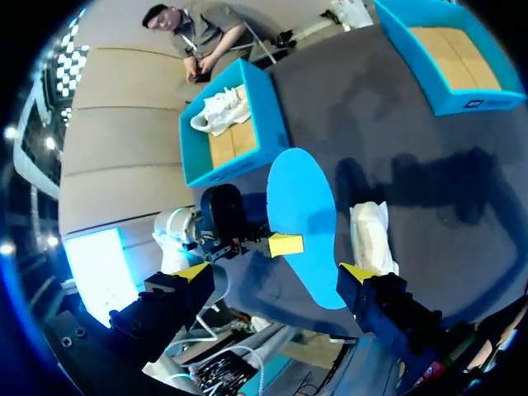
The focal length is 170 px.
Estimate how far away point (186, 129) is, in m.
0.588
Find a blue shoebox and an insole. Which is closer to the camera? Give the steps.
Blue shoebox: pixel (266, 117), depth: about 40.1 cm
Insole: pixel (301, 206), depth: about 20.5 cm
Compare the depths: 20.5 < 40.1
Closer to the camera: insole
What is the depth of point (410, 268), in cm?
32.4
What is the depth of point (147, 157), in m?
1.601
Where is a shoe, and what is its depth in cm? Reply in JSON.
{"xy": [226, 109], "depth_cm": 47.7}
